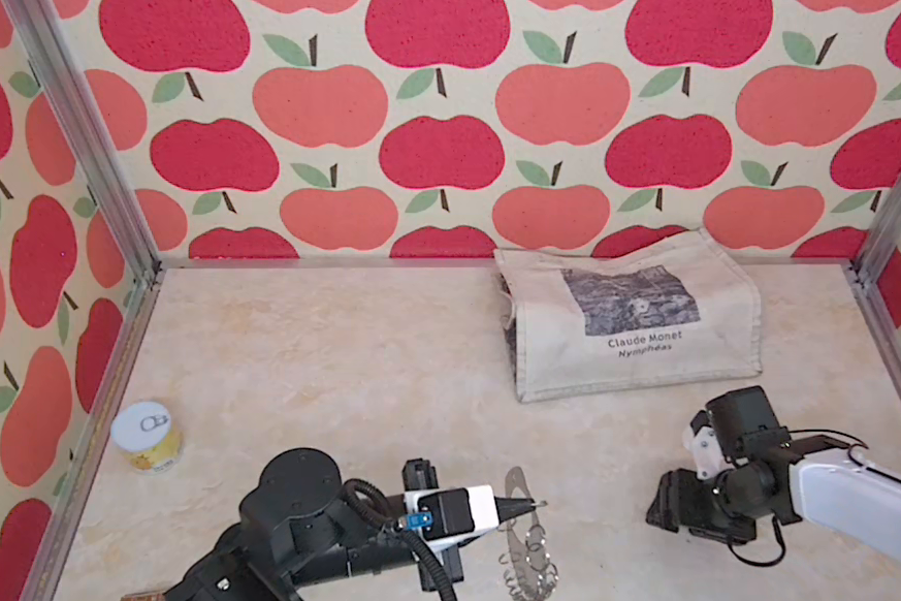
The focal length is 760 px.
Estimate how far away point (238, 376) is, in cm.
110.3
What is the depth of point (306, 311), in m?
1.175
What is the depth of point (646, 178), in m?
1.176
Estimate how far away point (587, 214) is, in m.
1.212
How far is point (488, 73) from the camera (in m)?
1.030
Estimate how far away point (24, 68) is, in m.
0.969
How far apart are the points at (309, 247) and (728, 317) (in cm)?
68.2
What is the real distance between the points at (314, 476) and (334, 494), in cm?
2.1
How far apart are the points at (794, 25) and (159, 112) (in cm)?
87.4
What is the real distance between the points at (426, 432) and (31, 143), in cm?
63.1
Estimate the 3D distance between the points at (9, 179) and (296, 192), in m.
0.395
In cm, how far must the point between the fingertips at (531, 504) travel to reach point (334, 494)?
18.8
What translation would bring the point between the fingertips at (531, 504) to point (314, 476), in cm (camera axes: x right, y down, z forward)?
-16.1, -4.3, -10.6
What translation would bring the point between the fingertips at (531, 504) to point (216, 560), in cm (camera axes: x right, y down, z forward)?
-24.0, 2.4, -7.5
